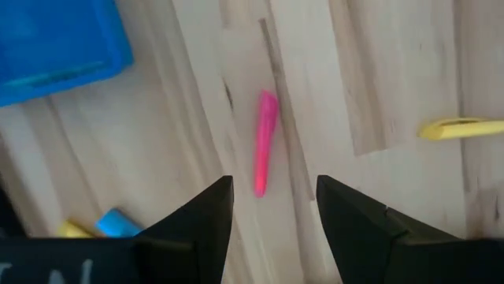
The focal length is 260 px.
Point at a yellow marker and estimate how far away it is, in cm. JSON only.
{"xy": [465, 128], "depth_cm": 20.8}
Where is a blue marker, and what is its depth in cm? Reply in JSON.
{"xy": [118, 223], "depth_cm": 21.2}
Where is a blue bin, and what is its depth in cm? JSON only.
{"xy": [54, 43], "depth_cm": 18.9}
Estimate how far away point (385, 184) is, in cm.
22.6
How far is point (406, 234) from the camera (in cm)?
5.9
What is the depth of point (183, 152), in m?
0.213
